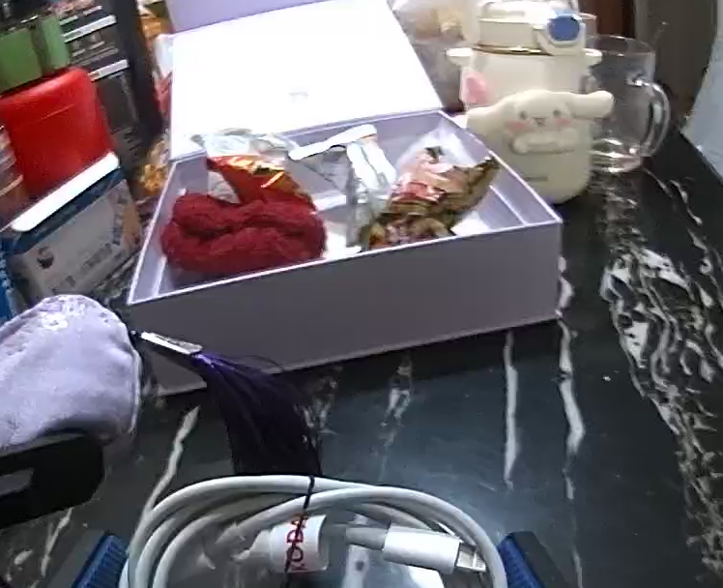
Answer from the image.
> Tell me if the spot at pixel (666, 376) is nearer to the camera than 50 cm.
Yes.
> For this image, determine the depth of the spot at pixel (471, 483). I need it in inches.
Roughly 9 in.
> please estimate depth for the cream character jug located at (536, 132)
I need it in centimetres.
Roughly 37 cm.
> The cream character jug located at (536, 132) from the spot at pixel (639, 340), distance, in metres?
Roughly 0.16 m.
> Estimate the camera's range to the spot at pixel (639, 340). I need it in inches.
Roughly 12 in.
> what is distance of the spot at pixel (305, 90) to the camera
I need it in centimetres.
Roughly 49 cm.
